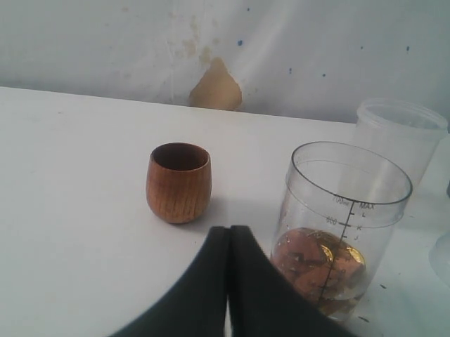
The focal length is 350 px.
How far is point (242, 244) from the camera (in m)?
0.100
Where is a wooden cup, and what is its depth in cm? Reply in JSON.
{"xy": [178, 175], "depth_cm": 34.3}
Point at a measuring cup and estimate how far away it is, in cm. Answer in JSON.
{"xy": [403, 131], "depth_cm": 38.8}
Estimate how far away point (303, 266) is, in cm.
26.7
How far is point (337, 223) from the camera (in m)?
0.237
